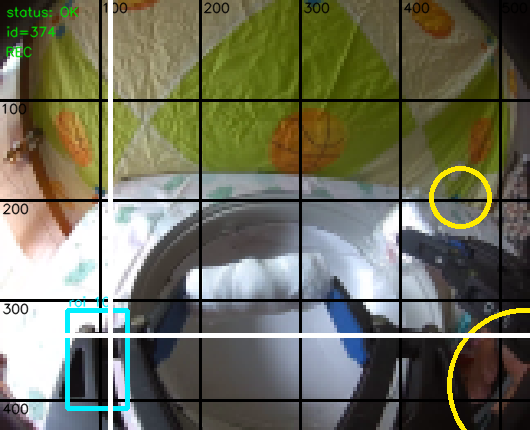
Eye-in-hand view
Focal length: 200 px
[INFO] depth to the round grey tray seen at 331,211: 9.4in
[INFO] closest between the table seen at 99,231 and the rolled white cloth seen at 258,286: the rolled white cloth
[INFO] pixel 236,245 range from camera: 9.9in
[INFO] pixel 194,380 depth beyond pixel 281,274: 1.3in
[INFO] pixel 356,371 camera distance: 5.2in
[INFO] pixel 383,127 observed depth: 12.1in
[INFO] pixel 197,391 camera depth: 4.6in
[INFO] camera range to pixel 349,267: 8.8in
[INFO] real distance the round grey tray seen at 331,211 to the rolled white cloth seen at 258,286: 7.1in
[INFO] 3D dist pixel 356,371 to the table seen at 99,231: 16.3in
